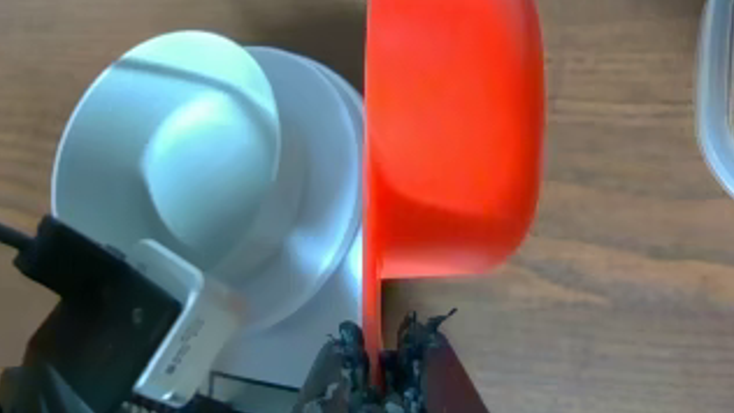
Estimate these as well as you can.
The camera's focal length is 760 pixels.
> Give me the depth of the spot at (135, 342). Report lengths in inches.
9.3
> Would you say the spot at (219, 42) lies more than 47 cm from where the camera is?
nope
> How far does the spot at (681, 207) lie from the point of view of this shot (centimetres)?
31.7
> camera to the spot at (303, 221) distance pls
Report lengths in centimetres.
33.9
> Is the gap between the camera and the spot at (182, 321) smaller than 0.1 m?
nope
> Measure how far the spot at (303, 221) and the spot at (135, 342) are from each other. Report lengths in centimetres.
11.6
